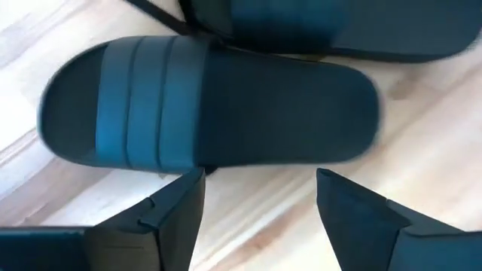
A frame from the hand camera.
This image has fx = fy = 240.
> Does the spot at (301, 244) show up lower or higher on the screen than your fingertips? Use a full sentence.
In the photo, the spot at (301, 244) appears lower than the fingertips.
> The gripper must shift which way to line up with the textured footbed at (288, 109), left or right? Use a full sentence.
Relative to my fingers, the textured footbed at (288, 109) is on my right.
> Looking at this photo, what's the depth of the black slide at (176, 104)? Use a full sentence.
The z-distance from the camera to the black slide at (176, 104) is 149 millimetres.
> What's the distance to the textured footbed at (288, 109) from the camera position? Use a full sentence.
From the look of it, the textured footbed at (288, 109) is 179 millimetres from the camera.
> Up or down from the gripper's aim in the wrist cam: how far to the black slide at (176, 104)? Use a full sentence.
In the end effector frame, the vertical misalignment between the approach axis and the black slide at (176, 104) is 24 millimetres up.
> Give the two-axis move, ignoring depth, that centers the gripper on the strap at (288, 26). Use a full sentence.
For the TCP to aim directly at the strap at (288, 26), the required in-plane correction is 23 millimetres to the right and 71 millimetres up.
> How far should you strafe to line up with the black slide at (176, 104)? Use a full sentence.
Lining my fingers up with the black slide at (176, 104) takes a sideways move of 51 millimetres to the left.
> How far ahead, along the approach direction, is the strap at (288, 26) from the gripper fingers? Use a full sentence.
Depth-wise, along the approach, the strap at (288, 26) lies in front of the fingers by 95 millimetres.
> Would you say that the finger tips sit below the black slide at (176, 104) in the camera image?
Yes.
